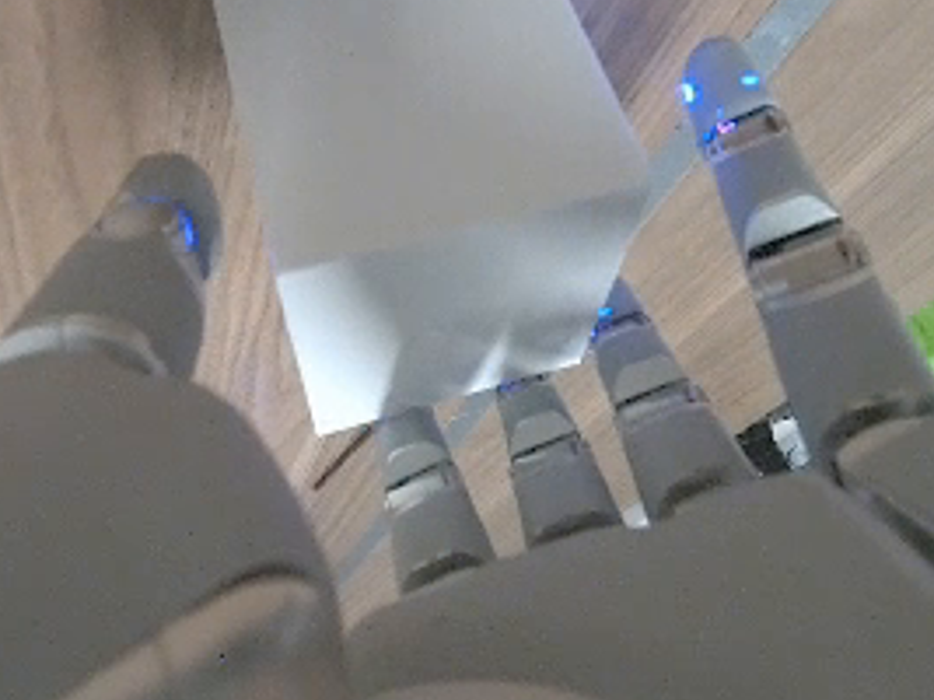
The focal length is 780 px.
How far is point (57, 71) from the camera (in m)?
0.160
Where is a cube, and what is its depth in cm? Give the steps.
Pixel: (432, 159)
Edges: (260, 210), (623, 119)
Span in the image = √((623 - 260)² + (210 - 119)²) = 374 px
Real span ≈ 6.5 cm
Depth = focal length × real span / span in the image = 780 × 6.5 / 374 = 13.6 cm
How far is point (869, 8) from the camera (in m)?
0.213
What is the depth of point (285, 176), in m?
0.133
